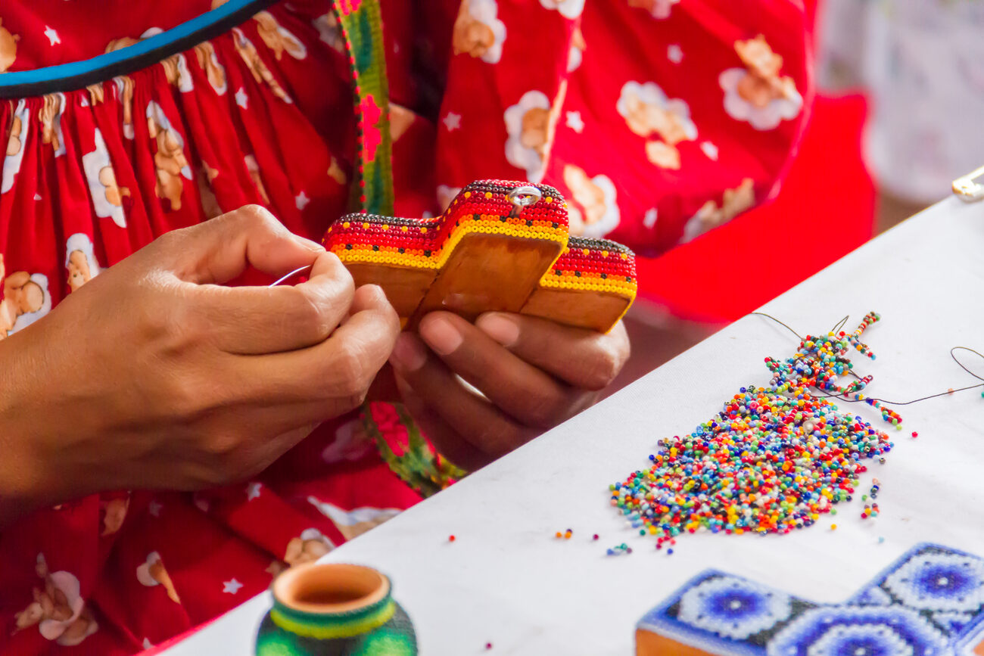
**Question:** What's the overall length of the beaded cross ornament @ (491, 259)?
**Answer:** 10.8 cm

